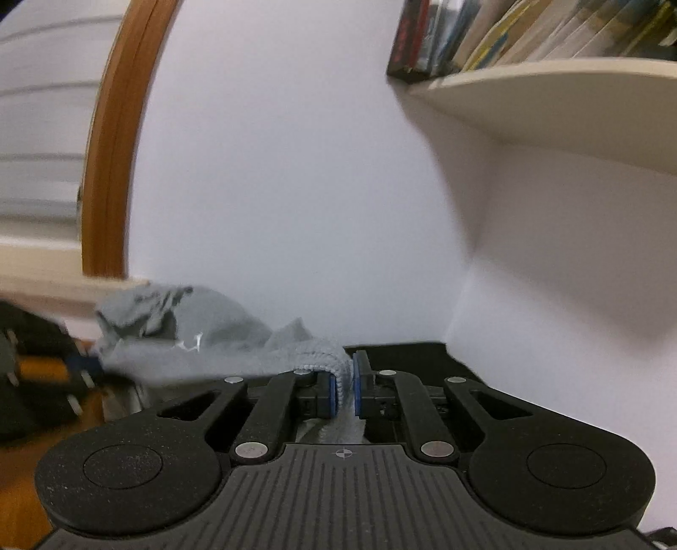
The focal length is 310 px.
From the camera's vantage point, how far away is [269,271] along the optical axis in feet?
1.496

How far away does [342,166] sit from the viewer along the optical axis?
0.450 meters

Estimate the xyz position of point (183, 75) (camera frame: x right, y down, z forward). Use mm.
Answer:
(-212, -282, 303)

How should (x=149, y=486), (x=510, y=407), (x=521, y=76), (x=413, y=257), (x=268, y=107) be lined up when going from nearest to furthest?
(x=149, y=486) → (x=510, y=407) → (x=521, y=76) → (x=268, y=107) → (x=413, y=257)

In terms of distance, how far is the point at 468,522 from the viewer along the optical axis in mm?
38

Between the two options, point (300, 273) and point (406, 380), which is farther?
point (300, 273)

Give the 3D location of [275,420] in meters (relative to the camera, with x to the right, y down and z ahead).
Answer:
(-0.016, 0.031, 0.068)

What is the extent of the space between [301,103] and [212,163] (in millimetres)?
152

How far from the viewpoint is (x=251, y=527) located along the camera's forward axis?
3.7 cm

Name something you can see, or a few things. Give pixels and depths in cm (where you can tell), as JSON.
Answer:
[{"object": "white wall shelf", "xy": [550, 97], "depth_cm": 25.8}, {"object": "black garment", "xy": [406, 355]}, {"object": "T-shirt", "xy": [177, 330]}]

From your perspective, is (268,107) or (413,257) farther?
(413,257)

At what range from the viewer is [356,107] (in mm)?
421

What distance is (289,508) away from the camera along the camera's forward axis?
0.042 metres

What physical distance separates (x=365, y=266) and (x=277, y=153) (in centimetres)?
23.1

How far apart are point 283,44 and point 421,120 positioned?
0.828 feet

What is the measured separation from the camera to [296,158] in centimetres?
41.7

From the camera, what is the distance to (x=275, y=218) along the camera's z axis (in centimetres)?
43.4

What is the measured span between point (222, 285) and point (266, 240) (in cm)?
9.1
